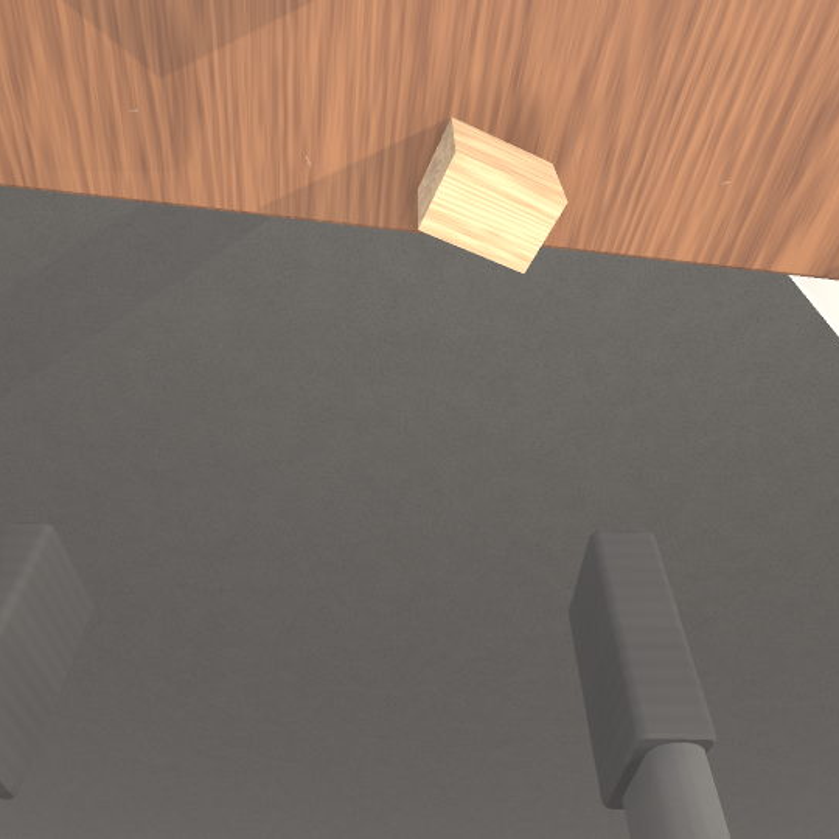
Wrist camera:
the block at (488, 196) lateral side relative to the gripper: right
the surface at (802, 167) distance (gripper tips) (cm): 24.5
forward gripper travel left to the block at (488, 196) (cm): 15.0
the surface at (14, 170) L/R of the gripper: left
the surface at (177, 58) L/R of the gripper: left
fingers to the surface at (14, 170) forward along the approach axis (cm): 18.4
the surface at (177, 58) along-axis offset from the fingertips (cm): 18.5
